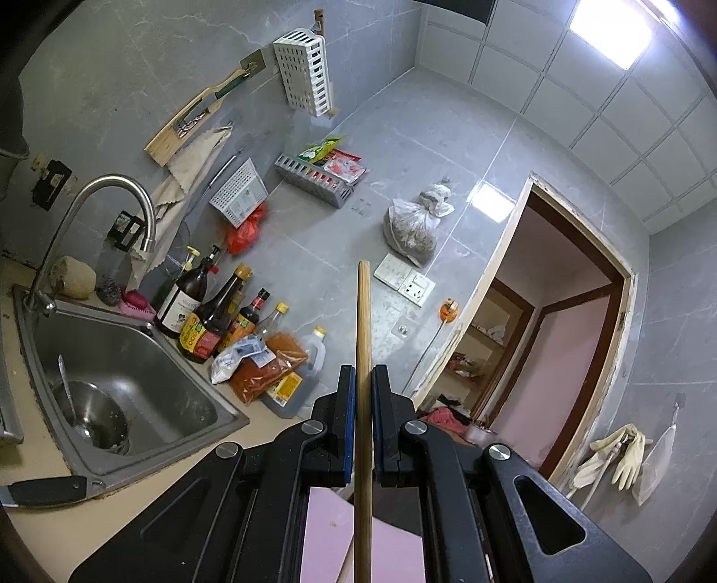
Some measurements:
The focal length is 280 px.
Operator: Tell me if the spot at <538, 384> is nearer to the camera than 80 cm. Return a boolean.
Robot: False
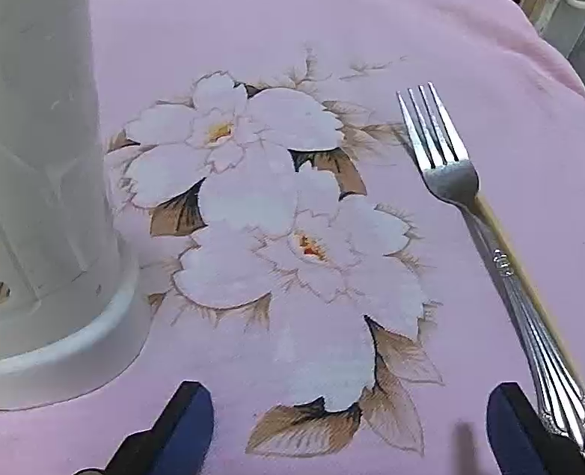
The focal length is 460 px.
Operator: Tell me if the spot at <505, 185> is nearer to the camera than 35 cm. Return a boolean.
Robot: True
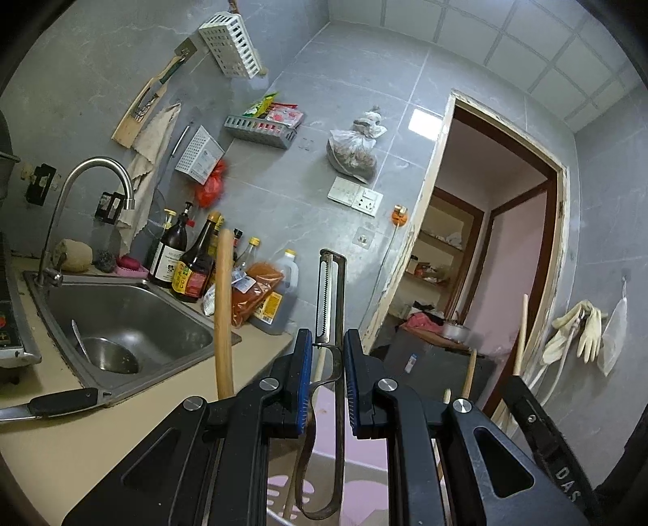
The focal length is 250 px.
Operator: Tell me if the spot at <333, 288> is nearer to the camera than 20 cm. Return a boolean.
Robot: True
